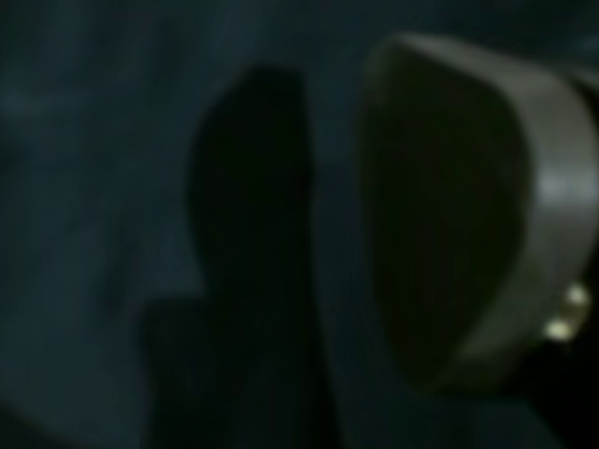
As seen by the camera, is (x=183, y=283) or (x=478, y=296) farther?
(x=183, y=283)

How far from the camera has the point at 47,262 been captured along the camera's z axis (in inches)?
5.07

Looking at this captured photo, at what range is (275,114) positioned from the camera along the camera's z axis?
0.456 feet

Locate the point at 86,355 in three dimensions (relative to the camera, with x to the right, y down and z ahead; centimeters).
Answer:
(-3.4, 2.2, 13.1)

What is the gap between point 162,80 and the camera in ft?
0.46

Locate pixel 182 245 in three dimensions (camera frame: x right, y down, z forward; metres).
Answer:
(-0.020, 0.004, 0.140)

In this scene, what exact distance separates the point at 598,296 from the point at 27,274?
84 mm

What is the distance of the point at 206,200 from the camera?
0.463 ft

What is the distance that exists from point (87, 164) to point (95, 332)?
28mm

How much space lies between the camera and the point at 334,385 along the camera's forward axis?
147 mm

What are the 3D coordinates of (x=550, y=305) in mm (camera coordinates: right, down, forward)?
(18, 6, 72)

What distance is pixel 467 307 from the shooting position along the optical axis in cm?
7.7

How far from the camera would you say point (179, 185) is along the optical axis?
0.459 ft

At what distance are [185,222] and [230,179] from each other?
1.1cm

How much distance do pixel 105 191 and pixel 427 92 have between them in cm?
6.9

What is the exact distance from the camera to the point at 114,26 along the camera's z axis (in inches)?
5.32

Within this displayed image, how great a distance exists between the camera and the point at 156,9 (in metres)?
0.14
